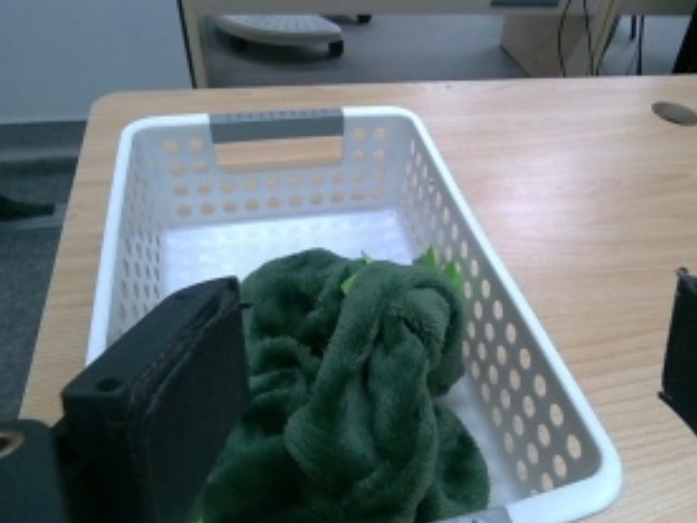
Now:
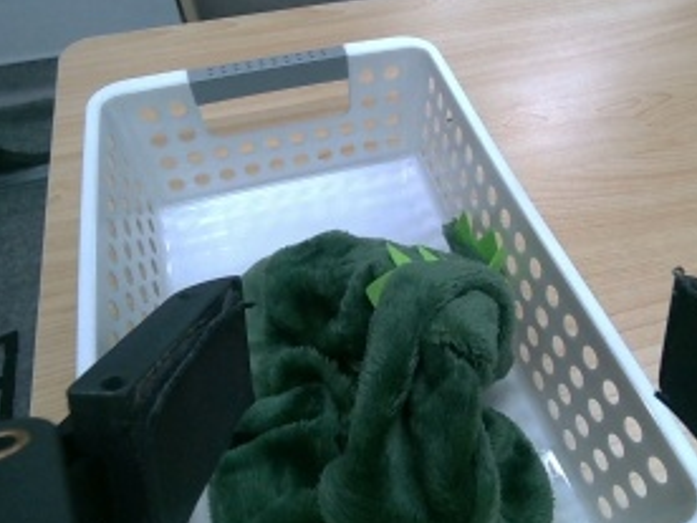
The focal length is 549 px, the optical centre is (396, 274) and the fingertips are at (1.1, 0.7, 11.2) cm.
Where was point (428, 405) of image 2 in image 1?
[383, 365]
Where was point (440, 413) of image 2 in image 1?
[392, 370]
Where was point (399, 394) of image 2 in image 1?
[360, 354]
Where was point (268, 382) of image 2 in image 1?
[249, 366]
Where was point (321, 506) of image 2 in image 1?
[287, 439]
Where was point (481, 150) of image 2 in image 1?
[448, 194]
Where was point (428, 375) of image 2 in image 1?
[385, 344]
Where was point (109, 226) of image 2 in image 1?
[126, 239]
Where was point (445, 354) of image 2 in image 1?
[401, 327]
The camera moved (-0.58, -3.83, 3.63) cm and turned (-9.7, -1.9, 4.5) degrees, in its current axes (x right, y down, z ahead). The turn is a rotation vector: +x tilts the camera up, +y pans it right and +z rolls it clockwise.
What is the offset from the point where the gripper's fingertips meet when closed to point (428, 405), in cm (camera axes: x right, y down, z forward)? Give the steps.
In image 1: (383, 365)
Lens distortion: small
Without the rotation = (383, 365) rotated by (9.7, 1.9, -4.5) degrees = (405, 271)
Parallax in y = 271 - 405 = -134 px
Pixels from centre = 271 - 274 = -3 px
Depth = (focal length × move down - pixels from centre × move ahead) / parallax = (549 × (-3.83) - (-3) × 3.63) / (-134) = (-2102.67 - (-10.89)) / (-134) = -2091.78 / (-134) = 15.6 cm
Right of the camera = (x - centre x) × depth / focal length = (428 - 396) × 15.6 / 549 = 0.9 cm
Down from the camera = (y - centre y) × depth / focal length = (405 - 274) × 15.6 / 549 = 3.7 cm
Offset = (right, down, depth) - fingertips = (0.9, 3.7, 15.6) - (1.1, 0.7, 11.2) = (-0.2, 3.0, 4.4) cm
If I closed now, would that point be between the fingertips? no
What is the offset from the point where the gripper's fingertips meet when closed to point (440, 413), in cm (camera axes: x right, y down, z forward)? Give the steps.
In image 1: (392, 370)
Lens distortion: small
Without the rotation = (392, 370) rotated by (9.7, 1.9, -4.5) degrees = (414, 276)
Parallax in y = 276 - 413 = -137 px
Pixels from centre = 276 - 274 = 2 px
Depth = (focal length × move down - pixels from centre × move ahead) / parallax = (549 × (-3.83) - 2 × 3.63) / (-137) = (-2102.67 - 7.26) / (-137) = -2109.93 / (-137) = 15.4 cm
Right of the camera = (x - centre x) × depth / focal length = (440 - 396) × 15.4 / 549 = 1.2 cm
Down from the camera = (y - centre y) × depth / focal length = (413 - 274) × 15.4 / 549 = 3.9 cm
Offset = (right, down, depth) - fingertips = (1.2, 3.9, 15.4) - (1.1, 0.7, 11.2) = (0.1, 3.2, 4.2) cm
If I closed now, would that point be between the fingertips? no
